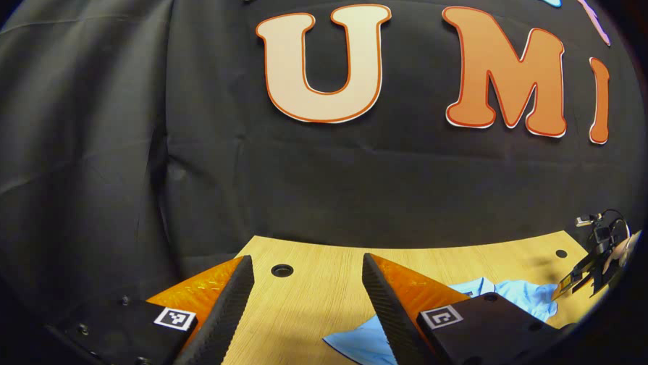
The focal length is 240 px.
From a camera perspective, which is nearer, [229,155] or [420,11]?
[420,11]

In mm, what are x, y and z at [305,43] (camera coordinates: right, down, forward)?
(-38, -367, 451)

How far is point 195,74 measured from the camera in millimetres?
501

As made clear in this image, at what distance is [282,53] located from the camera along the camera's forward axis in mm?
476

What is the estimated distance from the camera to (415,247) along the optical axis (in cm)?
56.7

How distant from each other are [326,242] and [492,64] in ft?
2.15

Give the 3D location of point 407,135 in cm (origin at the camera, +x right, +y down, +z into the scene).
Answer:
(18.0, -10.9, 46.3)

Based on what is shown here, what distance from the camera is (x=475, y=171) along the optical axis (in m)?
0.44

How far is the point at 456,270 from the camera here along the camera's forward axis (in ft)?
1.43

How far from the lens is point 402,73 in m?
0.41

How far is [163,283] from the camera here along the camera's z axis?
1.640 ft

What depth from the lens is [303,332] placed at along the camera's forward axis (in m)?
0.35

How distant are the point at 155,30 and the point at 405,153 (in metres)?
0.79

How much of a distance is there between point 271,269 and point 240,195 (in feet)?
0.83

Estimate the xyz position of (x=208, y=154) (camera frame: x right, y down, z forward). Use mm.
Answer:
(-315, -82, 575)

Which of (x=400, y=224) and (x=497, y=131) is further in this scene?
(x=400, y=224)

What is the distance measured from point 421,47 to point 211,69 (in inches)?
21.35

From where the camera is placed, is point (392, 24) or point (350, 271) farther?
point (350, 271)

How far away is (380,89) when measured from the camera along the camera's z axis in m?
0.44

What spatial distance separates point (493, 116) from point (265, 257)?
0.67m

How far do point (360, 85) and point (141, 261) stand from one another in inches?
29.82
